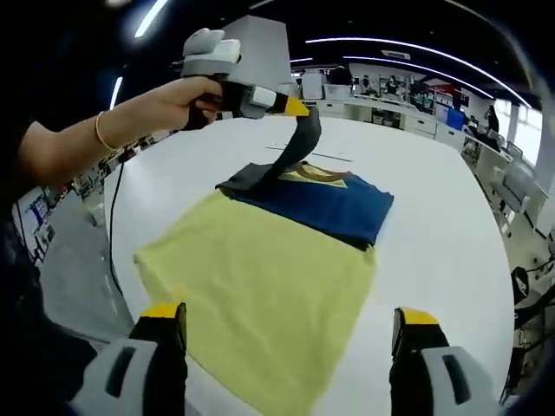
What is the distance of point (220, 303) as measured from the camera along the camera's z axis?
0.198 meters

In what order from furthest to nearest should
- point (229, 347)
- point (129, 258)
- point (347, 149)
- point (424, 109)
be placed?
1. point (424, 109)
2. point (347, 149)
3. point (129, 258)
4. point (229, 347)

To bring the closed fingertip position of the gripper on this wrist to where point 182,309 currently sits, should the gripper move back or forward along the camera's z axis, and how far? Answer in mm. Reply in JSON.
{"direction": "back", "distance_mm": 39}

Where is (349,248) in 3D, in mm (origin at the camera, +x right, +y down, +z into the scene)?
(88, 36, 242)

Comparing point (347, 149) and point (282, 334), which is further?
point (347, 149)

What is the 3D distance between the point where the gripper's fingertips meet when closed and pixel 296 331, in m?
0.071

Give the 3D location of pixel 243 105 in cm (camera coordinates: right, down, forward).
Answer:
(-4.6, -12.7, 16.5)

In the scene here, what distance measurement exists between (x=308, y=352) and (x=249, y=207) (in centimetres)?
25.7

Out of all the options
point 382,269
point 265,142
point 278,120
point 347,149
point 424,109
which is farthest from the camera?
point 424,109

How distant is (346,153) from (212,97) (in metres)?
0.428

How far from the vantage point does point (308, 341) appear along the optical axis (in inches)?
6.19

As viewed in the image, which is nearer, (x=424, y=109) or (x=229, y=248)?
(x=229, y=248)

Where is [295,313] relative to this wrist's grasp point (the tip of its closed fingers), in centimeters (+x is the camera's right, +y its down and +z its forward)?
(-0.1, 4.4, 5.6)

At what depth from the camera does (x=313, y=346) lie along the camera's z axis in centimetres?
15.3

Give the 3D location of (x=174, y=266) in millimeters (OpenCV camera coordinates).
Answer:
(-175, 70, 245)

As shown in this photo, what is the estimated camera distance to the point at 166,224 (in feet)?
1.083

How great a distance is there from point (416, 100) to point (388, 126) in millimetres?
1497

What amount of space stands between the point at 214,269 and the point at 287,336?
13.7 centimetres

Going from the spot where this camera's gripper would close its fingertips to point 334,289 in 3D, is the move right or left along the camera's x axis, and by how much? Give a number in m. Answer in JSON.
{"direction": "right", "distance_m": 0.046}

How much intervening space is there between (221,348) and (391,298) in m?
0.203

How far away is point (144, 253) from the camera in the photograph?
27.0 cm

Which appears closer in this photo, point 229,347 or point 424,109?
point 229,347

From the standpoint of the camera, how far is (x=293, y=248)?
252mm

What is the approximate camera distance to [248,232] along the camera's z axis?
0.284 m

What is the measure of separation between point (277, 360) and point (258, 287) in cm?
9.3

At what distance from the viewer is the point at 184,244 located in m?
0.278

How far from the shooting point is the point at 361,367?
127 mm
